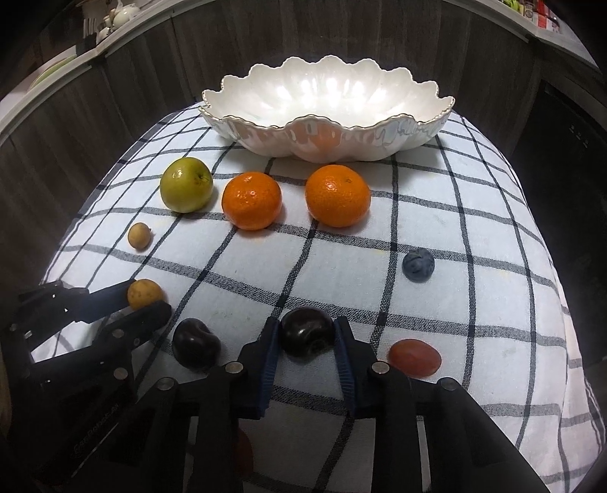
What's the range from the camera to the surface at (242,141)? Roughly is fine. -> 17 cm.
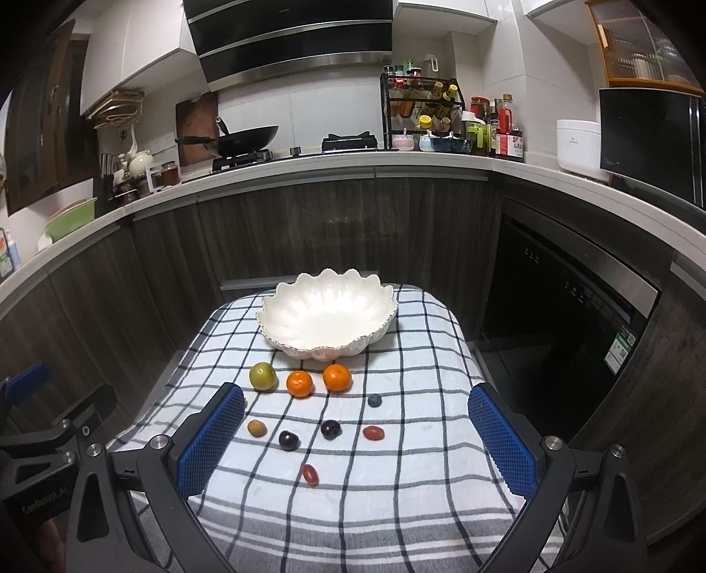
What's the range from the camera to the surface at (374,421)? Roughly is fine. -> 37 cm.
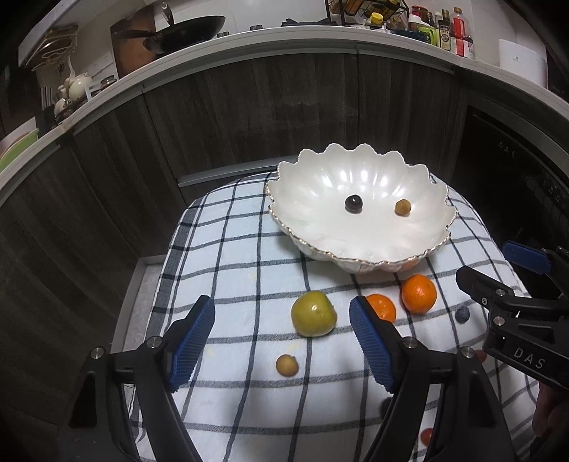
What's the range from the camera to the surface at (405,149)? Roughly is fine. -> 60 cm.
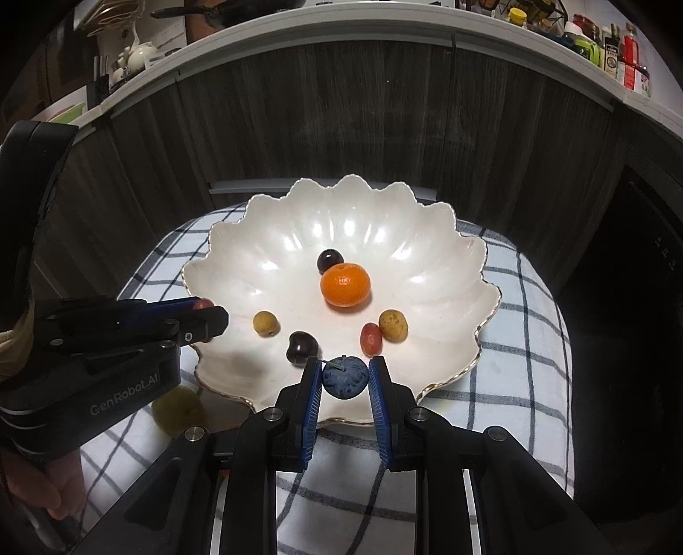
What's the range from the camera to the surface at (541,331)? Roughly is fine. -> 22 cm.
